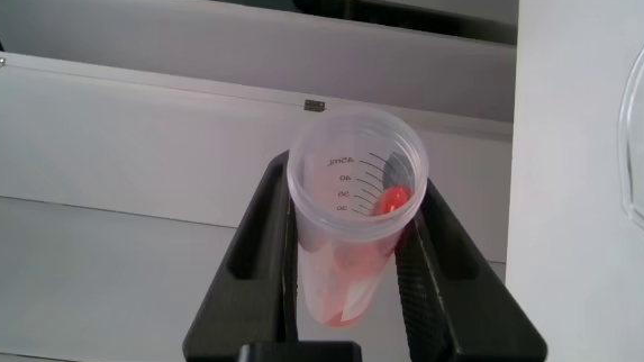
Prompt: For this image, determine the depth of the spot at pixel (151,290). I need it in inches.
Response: around 41.7in

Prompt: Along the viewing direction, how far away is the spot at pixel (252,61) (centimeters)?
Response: around 99.8cm

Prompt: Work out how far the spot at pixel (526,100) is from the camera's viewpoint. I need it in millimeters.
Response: around 309mm

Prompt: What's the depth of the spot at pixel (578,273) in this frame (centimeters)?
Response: around 23.3cm

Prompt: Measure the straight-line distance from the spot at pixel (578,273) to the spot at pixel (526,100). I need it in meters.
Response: around 0.147m

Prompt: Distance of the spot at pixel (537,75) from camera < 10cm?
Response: no

